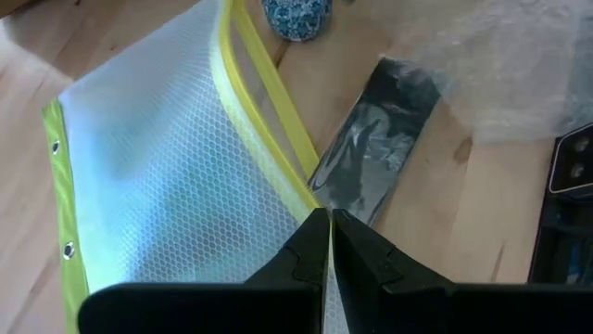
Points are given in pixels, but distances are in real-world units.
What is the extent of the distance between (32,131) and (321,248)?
38.6 centimetres

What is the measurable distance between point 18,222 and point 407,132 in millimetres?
374

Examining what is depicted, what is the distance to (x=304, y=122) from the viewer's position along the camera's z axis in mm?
270

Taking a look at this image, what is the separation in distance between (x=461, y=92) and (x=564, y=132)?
0.078m

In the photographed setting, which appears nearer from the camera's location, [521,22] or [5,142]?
[521,22]

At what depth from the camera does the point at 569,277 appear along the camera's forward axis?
0.630ft

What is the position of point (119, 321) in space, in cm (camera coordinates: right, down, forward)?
(-2.1, 1.8, 3.5)

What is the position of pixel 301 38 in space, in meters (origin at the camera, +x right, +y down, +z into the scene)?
(0.003, -0.127, 0.290)

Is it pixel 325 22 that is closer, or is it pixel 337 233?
pixel 337 233

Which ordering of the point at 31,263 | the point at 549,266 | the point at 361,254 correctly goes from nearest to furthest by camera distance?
the point at 361,254
the point at 549,266
the point at 31,263

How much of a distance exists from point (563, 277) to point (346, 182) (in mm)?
156

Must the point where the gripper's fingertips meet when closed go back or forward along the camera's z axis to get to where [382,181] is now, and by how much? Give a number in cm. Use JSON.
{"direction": "forward", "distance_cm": 13.3}

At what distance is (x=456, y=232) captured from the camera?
0.730ft

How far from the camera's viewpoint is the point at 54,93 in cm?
32.9

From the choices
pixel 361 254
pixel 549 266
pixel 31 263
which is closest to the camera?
pixel 361 254

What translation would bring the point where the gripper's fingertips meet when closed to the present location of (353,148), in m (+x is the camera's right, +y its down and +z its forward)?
(0.036, -0.037, 0.144)

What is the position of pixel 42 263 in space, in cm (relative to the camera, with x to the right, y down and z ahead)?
(-23.4, 8.6, 27.1)

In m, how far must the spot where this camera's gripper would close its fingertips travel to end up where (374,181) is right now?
0.143

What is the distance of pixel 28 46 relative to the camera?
1.177ft

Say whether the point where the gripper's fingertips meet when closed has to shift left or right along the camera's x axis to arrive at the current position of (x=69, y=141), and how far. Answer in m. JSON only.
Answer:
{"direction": "left", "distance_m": 0.241}

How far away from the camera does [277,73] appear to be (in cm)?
28.9

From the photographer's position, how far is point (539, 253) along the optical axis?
207 millimetres

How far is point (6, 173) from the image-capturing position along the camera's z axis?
30.8 centimetres

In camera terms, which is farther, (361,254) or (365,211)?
(365,211)

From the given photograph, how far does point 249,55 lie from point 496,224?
25.6 cm

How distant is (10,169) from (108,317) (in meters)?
0.389

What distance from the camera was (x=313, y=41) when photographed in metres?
0.294
